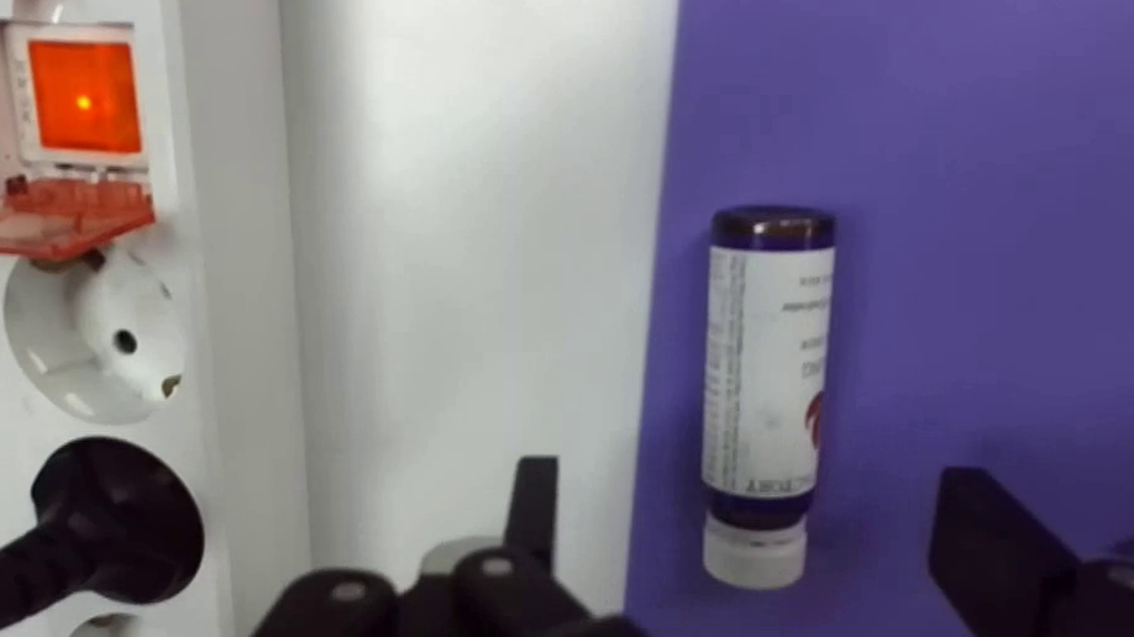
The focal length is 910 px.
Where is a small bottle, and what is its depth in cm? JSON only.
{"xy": [767, 377], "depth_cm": 18.6}
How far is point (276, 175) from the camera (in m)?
0.20
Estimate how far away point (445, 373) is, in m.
0.22
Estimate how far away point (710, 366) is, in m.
0.19
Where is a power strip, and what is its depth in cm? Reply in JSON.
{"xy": [236, 266], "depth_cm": 18.8}
